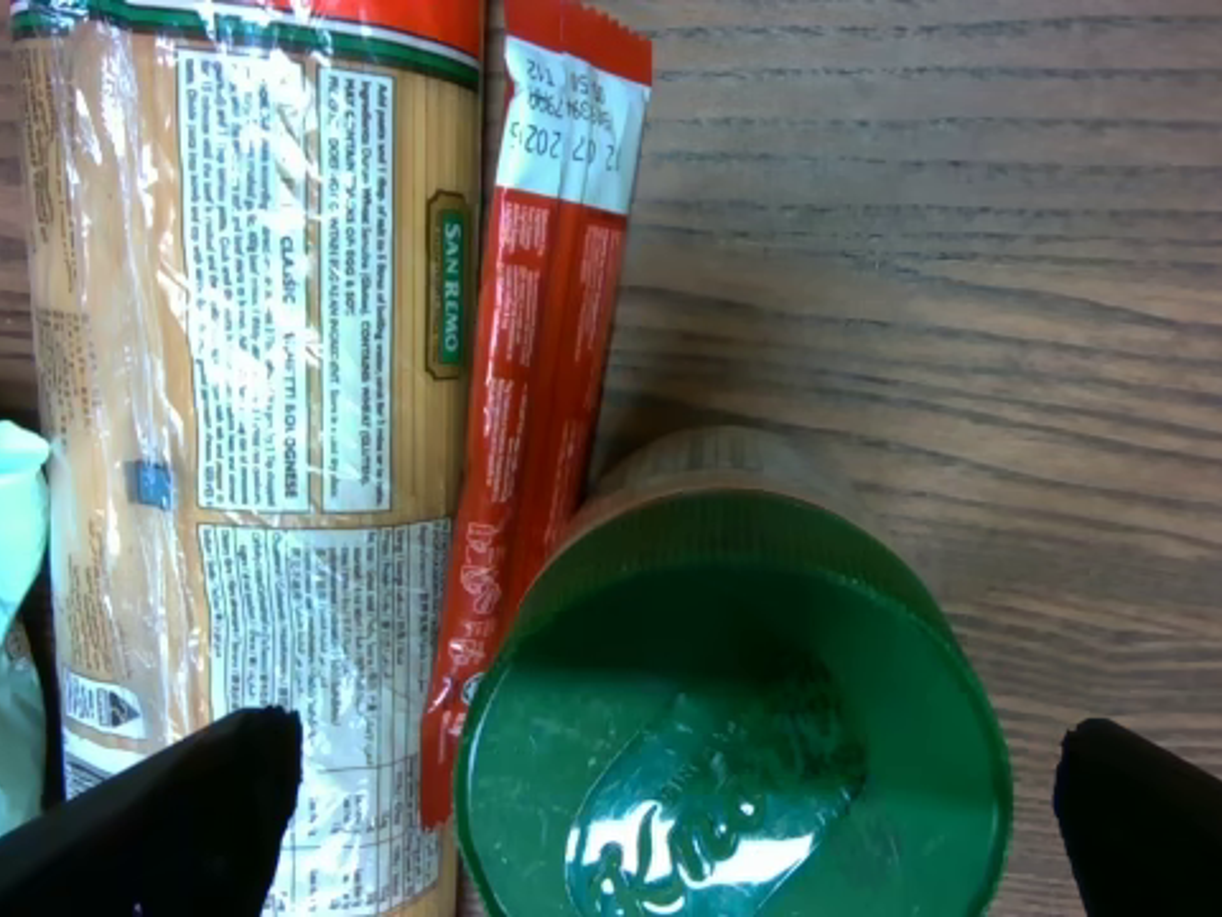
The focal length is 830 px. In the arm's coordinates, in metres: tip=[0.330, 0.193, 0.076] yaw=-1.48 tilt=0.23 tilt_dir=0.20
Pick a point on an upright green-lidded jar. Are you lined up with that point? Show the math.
Upright green-lidded jar: at (734, 689)
Where the gripper would land: (673, 758)
Error right in the picture ≈ 0.007 m
Error up in the picture ≈ 0.008 m
Picture right, in the arm's axes = (cos(yaw), sin(yaw)) = (cos(-1.48), sin(-1.48)) = (0.091, -0.996)
Picture up, in the arm's axes = (-sin(yaw), cos(yaw)) = (0.996, 0.091)
Move = error right × picture right + error up × picture up = 0.007 × (0.091, -0.996) + 0.008 × (0.996, 0.091) = (0.009, -0.006) m
Target = tip + move = (0.330, 0.193) + (0.009, -0.006) = (0.339, 0.187) m
Distance to move = √(0.009² + (-0.006)²) = 0.011 m
Lined up (within 0.02 m)? 0.011 < 0.02, so yes
